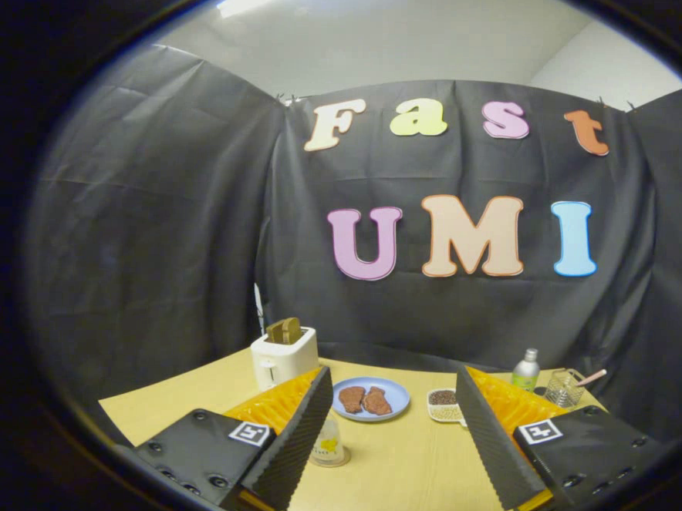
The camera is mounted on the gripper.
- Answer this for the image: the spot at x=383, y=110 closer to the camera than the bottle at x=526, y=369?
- No
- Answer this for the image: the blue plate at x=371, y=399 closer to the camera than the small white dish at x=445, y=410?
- No
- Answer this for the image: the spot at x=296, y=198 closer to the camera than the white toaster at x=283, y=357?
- No
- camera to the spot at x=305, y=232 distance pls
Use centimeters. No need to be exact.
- 107 centimeters
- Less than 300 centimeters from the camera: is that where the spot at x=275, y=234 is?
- Yes
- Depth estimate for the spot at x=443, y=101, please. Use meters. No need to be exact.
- 0.78 meters
